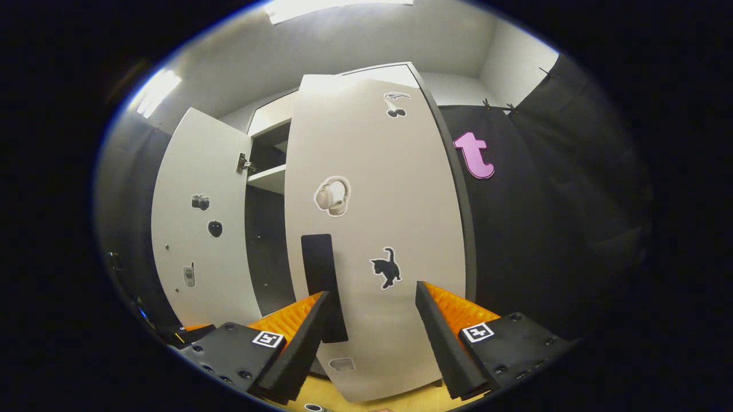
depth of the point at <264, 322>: 3.2in
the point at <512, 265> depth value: 21.9in
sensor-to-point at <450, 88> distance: 40.1in
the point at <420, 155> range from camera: 10.2in
